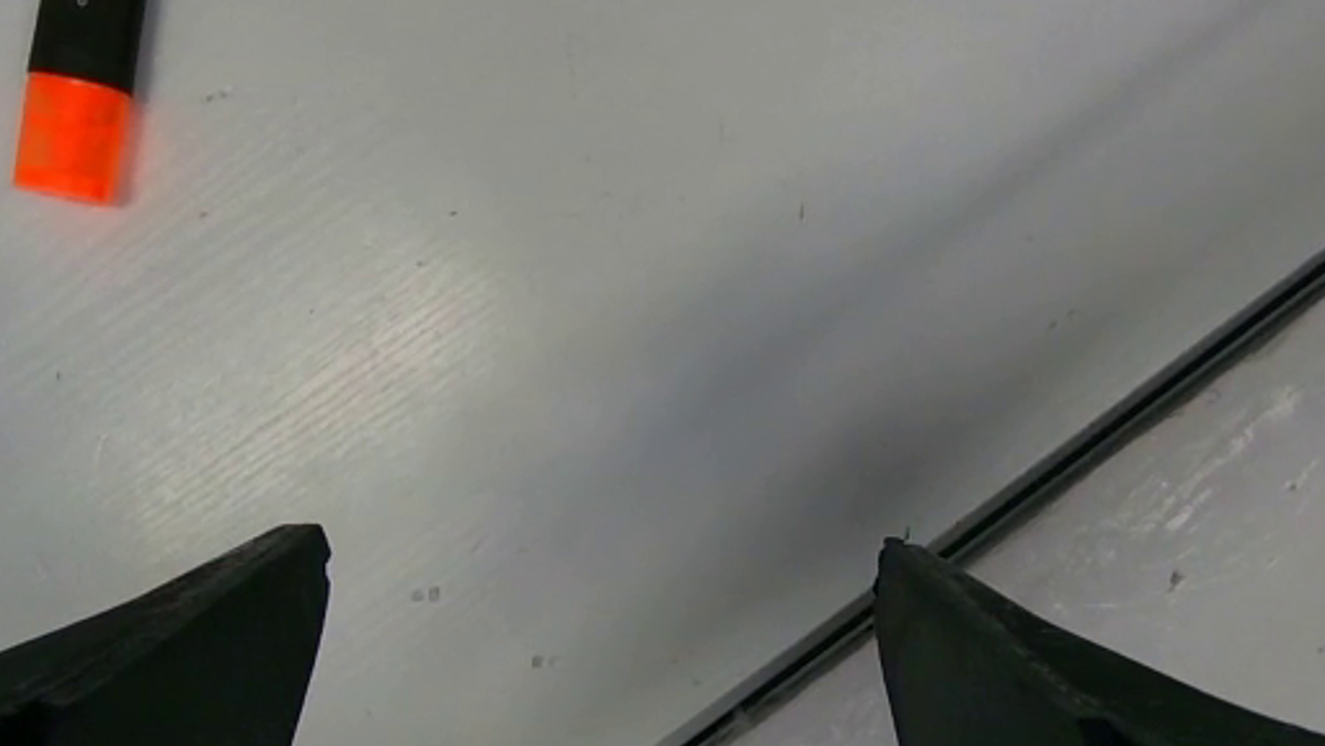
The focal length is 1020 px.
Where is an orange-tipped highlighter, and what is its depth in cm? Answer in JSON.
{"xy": [86, 34], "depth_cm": 27.5}
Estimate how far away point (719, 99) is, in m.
0.306
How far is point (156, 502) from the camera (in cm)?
30.4
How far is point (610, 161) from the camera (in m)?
0.305
